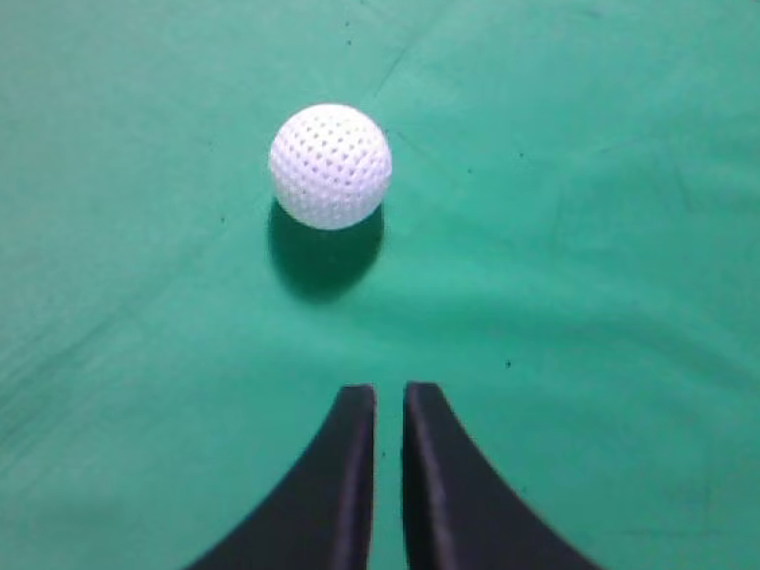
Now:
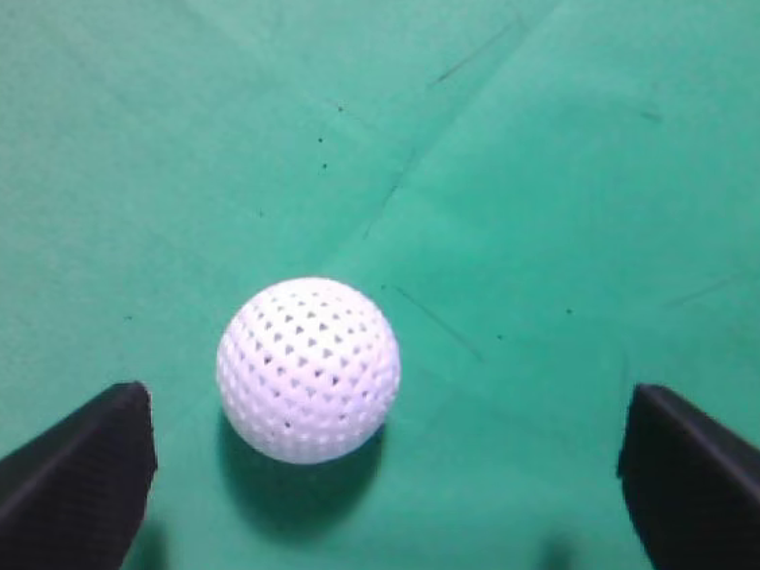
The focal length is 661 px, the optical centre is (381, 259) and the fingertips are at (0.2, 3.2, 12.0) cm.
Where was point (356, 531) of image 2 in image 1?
[359, 297]
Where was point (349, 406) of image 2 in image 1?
[353, 177]
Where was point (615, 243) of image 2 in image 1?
[559, 107]
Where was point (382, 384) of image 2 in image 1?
[377, 169]
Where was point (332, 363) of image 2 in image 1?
[343, 152]
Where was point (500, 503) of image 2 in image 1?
[461, 283]
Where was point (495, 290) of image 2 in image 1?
[468, 137]
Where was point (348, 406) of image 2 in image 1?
[352, 177]
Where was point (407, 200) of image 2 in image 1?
[408, 68]
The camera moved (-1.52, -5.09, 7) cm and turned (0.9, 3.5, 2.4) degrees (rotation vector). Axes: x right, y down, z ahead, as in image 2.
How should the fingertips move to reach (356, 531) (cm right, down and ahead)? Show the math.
Match in image 1: (359, 297)
Lens distortion: small
Without the rotation = (359, 297) rotated by (-0.9, -3.5, -2.4) degrees = (320, 309)
Disparity in y = 309 - 531 = -222 px
Pixels from centre = 309 - 259 = 50 px
Depth = (focal length * move down - pixels from centre * move ahead) / disparity = (661 * (-5.09) - 50 * 7) / (-222) = (-3364.49 - 350) / (-222) = -3714.49 / (-222) = 16.7 cm
Right of the camera = (x - centre x) * depth / focal length = (356 - 381) * 16.7 / 661 = -0.6 cm
Down from the camera = (y - centre y) * depth / focal length = (531 - 259) * 16.7 / 661 = 6.9 cm
From the fingertips = (right, down, depth) - fingertips = (-0.6, 6.9, 16.7) - (0.2, 3.2, 12.0) = (-0.8, 3.7, 4.7) cm
Between the fingers? no
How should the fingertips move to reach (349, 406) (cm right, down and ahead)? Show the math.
Match in image 1: (353, 177)
Lens distortion: small
Without the rotation = (353, 177) rotated by (-0.9, -3.5, -2.4) degrees = (309, 189)
Disparity in y = 189 - 406 = -217 px
Pixels from centre = 189 - 259 = -70 px
Depth = (focal length * move down - pixels from centre * move ahead) / disparity = (661 * (-5.09) - (-70) * 7) / (-217) = (-3364.49 - (-490)) / (-217) = -2874.49 / (-217) = 13.2 cm
Right of the camera = (x - centre x) * depth / focal length = (349 - 381) * 13.2 / 661 = -0.6 cm
Down from the camera = (y - centre y) * depth / focal length = (406 - 259) * 13.2 / 661 = 2.9 cm
From the fingertips = (right, down, depth) - fingertips = (-0.6, 2.9, 13.2) - (0.2, 3.2, 12.0) = (-0.8, -0.3, 1.2) cm
Between the fingers? maybe
